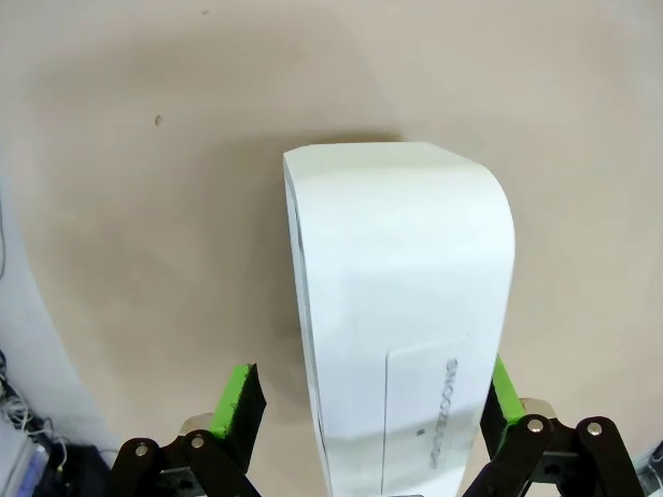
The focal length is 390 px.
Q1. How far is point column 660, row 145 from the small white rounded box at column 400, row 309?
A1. 19.2 centimetres

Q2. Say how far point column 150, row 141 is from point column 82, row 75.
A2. 3.9 centimetres

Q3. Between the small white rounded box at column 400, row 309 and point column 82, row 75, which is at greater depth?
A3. point column 82, row 75

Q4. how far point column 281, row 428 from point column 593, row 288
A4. 18.8 centimetres

